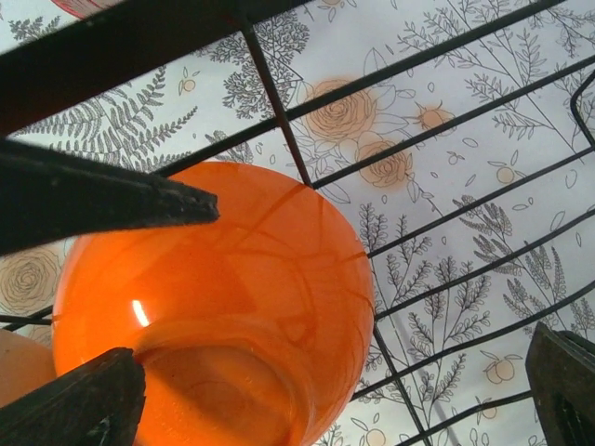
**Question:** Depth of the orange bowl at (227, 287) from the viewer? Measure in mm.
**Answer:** 105 millimeters

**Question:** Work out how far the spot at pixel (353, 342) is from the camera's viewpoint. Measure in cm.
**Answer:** 12.2 centimeters

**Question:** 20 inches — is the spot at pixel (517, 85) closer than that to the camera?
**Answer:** yes

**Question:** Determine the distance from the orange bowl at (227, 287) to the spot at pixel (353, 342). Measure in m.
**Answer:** 0.045 meters

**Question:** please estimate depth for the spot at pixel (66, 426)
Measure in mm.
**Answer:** 70 millimeters

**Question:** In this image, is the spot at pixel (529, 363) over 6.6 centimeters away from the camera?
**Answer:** yes

